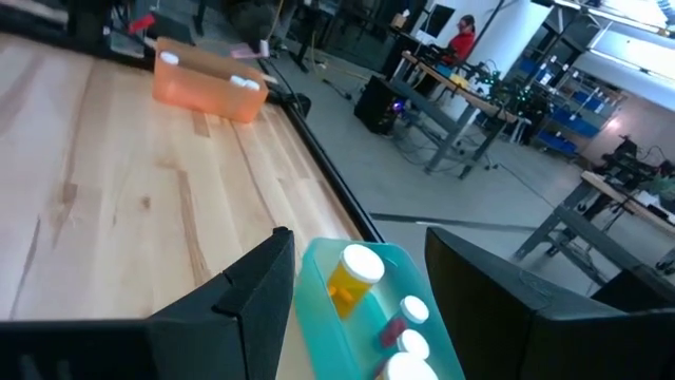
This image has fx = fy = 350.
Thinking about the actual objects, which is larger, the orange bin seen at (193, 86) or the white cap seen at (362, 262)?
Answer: orange bin
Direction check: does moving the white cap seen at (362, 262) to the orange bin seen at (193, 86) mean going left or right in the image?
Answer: left
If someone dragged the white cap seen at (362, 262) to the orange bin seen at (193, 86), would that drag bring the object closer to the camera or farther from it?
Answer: farther
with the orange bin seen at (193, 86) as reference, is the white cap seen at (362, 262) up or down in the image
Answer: down
